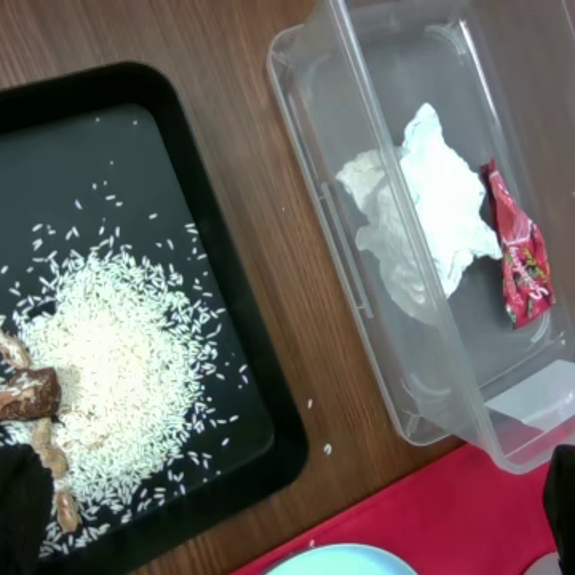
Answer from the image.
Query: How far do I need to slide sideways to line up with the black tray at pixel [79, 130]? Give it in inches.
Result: 5.4 in left
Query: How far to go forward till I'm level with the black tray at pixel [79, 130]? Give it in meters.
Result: approx. 0.263 m
